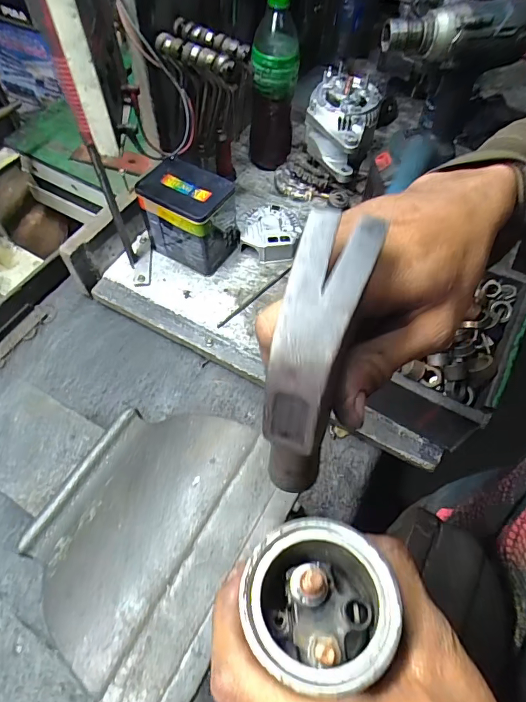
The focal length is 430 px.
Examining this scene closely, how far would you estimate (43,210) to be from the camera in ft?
4.165

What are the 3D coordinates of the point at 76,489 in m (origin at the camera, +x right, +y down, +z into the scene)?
(-0.165, 0.123, 0.378)

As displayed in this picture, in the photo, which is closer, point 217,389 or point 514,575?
point 514,575

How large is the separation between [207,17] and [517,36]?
0.444 metres

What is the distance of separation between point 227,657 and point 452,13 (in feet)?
2.056

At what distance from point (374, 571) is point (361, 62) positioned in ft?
4.159

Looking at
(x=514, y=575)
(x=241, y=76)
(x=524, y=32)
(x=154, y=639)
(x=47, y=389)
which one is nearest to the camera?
(x=154, y=639)

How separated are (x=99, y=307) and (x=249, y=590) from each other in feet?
2.046

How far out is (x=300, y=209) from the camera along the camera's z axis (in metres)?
0.784

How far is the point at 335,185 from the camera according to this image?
0.791m

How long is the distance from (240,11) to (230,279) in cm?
41.2

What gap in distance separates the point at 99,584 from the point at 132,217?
58.2cm

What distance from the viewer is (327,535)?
19.5 centimetres

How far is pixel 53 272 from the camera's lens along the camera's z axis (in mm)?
674

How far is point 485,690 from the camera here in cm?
17.1

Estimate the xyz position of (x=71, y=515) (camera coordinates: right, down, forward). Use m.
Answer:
(-0.162, 0.140, 0.362)

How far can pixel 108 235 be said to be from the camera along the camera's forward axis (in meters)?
0.672

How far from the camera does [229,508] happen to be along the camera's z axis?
292mm

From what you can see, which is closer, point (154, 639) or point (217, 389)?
point (154, 639)

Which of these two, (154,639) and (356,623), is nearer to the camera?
(356,623)

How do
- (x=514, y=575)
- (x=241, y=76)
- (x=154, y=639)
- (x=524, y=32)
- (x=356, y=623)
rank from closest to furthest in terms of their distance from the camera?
(x=356, y=623)
(x=154, y=639)
(x=514, y=575)
(x=524, y=32)
(x=241, y=76)

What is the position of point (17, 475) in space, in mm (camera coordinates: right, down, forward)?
(-240, 122, 417)

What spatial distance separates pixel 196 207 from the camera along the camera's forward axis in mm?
614
